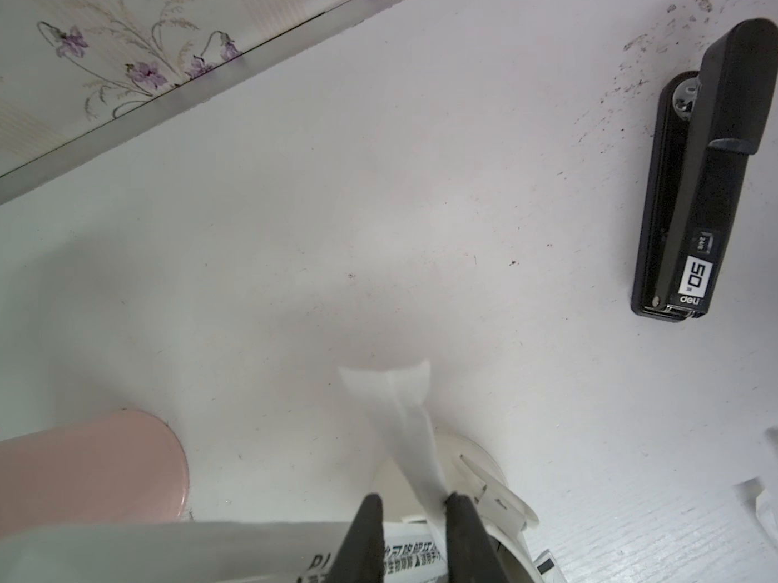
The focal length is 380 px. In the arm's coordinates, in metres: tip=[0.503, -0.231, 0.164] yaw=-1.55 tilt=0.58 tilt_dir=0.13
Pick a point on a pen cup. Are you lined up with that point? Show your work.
Pen cup: at (69, 470)
Spot straight below the gripper: (439, 411)
Error right in the image ~ -0.184 m
Error up in the image ~ -0.018 m
Image right, in the arm's axes = (cos(yaw), sin(yaw)) = (cos(-1.55), sin(-1.55)) = (0.021, -1.000)
Image up, in the arm's axes = (-sin(yaw), cos(yaw)) = (1.000, 0.021)
Move = error right * image right + error up * image up = -0.184 * (0.021, -1.000) + (-0.018) * (1.000, 0.021) = (-0.022, 0.184) m
Target = tip + move = (0.503, -0.231) + (-0.022, 0.184) = (0.481, -0.047) m
Distance to move = sqrt((-0.022)**2 + 0.184**2) = 0.185 m
Lined up (within 0.02 m)? 0.185 >= 0.02, so no
